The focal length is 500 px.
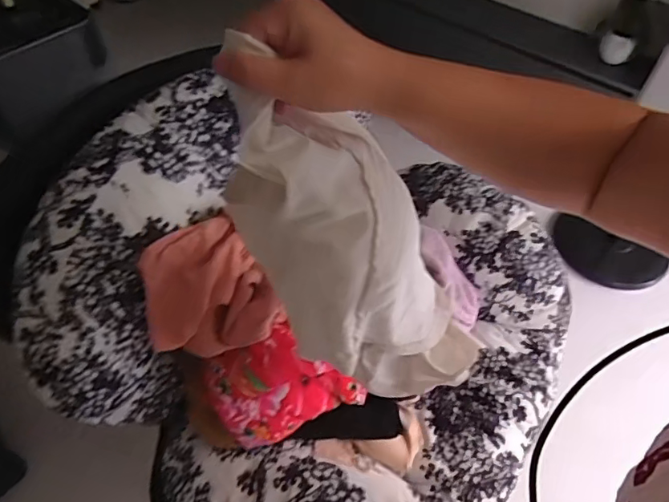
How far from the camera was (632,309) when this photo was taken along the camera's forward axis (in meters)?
1.688

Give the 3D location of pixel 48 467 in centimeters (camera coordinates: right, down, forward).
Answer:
(-71.1, 54.0, 125.1)

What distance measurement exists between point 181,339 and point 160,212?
0.712 ft

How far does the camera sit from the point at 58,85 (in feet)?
7.178

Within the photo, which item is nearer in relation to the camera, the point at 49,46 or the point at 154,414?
the point at 154,414

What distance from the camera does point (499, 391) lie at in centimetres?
100.2

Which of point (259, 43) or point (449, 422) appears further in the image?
point (449, 422)

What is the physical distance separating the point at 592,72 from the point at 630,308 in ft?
3.325

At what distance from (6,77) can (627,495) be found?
242.7 cm

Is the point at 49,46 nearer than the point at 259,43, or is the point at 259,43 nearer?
the point at 259,43

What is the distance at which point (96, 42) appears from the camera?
2.337 metres

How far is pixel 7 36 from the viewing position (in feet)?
6.735

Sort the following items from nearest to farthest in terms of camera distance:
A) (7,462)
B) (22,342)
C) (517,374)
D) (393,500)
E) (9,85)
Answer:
(22,342) < (393,500) < (517,374) < (7,462) < (9,85)

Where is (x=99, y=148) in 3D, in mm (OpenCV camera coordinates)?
(-393, -171, 842)

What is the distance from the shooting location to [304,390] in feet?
2.667

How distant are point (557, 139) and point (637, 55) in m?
2.113

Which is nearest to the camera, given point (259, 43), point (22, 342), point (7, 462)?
point (259, 43)

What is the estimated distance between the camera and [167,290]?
77.8 centimetres

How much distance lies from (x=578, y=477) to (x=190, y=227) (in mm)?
1532

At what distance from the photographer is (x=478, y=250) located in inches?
41.52

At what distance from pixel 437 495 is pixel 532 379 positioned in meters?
0.309

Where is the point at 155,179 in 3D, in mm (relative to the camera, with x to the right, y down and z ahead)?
(-297, -119, 834)

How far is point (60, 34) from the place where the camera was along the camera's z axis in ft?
6.966
